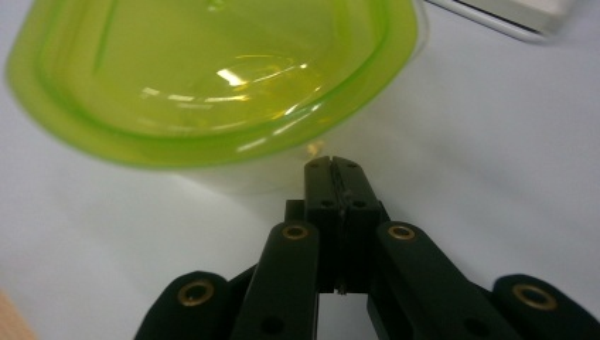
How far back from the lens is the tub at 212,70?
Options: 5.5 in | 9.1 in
5.5 in
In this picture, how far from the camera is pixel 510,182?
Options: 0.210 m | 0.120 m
0.120 m
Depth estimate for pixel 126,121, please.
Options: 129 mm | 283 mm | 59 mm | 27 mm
129 mm
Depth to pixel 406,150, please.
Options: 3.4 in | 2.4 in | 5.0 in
5.0 in
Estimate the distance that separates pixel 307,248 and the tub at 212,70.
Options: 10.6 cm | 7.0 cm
10.6 cm
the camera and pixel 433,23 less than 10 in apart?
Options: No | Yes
Yes
